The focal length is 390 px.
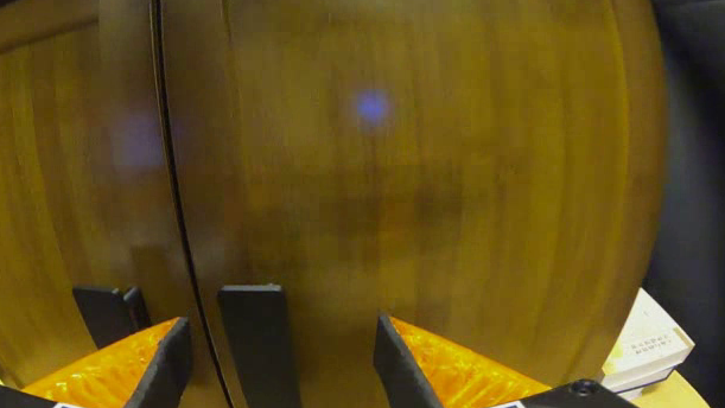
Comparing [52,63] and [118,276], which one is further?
[118,276]

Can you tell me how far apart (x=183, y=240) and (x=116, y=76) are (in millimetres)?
103

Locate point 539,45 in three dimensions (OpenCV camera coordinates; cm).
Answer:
(9.2, -8.3, 15.8)

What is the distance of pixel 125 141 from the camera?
0.16 meters

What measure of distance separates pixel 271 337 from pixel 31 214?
169 millimetres

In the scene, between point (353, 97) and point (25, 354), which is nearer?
point (353, 97)

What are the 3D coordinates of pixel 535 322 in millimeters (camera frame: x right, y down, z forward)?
(111, 84, 212)

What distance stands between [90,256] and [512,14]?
272 mm

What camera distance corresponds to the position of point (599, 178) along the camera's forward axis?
182 mm

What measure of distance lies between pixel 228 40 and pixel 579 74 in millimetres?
176

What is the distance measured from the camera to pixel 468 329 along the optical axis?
0.685ft

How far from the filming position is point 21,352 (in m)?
0.21

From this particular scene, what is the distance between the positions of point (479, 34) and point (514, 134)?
55mm

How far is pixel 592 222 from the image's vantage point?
191 millimetres

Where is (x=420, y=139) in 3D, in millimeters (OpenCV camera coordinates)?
(27, -33, 170)

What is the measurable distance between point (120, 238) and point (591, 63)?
276mm

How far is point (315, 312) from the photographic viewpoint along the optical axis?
0.649 feet

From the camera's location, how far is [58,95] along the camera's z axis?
5.78 inches

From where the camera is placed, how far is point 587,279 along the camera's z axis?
204mm

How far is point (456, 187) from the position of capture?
7.05 inches

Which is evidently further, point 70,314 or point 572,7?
point 70,314
